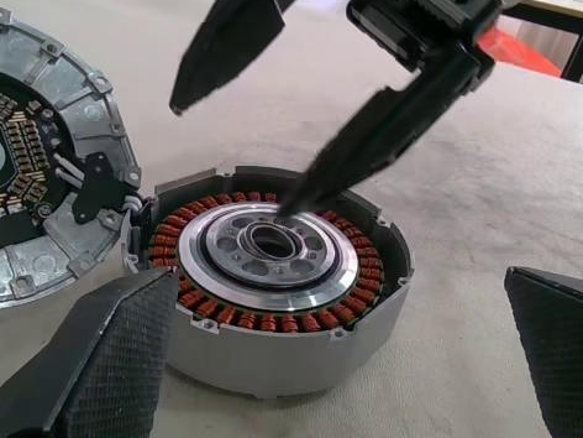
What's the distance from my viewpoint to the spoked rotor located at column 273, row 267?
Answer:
about 12.9 cm
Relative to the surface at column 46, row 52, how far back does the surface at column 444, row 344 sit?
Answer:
about 2.7 cm
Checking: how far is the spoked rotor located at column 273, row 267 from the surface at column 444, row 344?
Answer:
about 6.1 cm
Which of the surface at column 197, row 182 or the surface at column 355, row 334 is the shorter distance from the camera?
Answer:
the surface at column 355, row 334
